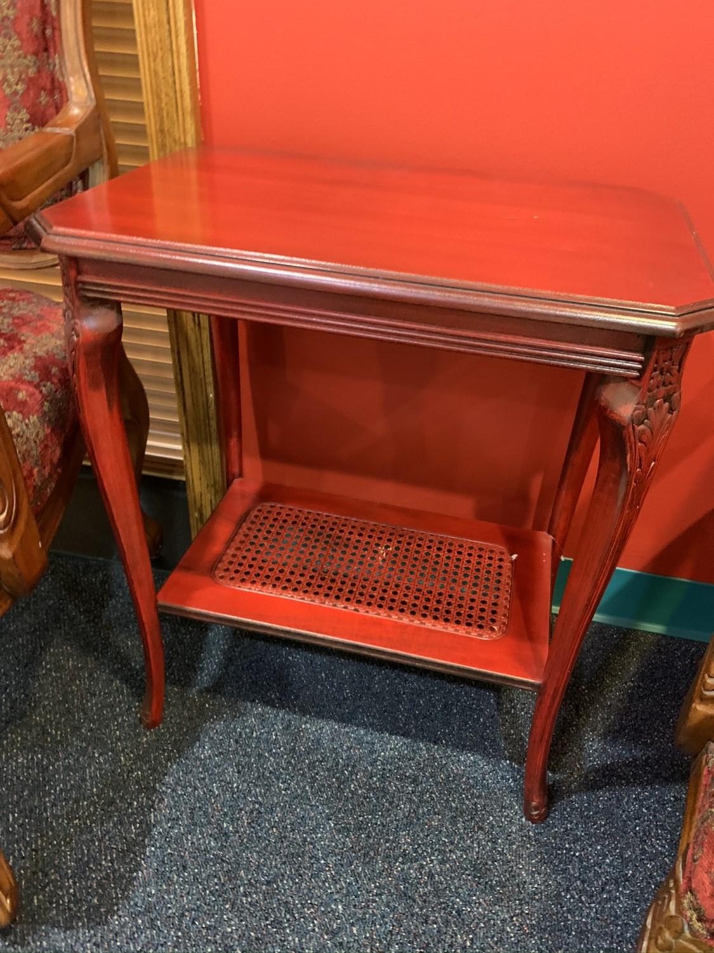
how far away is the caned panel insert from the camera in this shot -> approximately 1.41 metres
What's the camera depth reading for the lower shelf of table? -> approximately 1.39 metres
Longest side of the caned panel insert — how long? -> approximately 0.41 metres
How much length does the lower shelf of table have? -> approximately 0.51 metres
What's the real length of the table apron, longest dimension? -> approximately 0.58 metres
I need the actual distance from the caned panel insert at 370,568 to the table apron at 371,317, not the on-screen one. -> approximately 0.49 metres
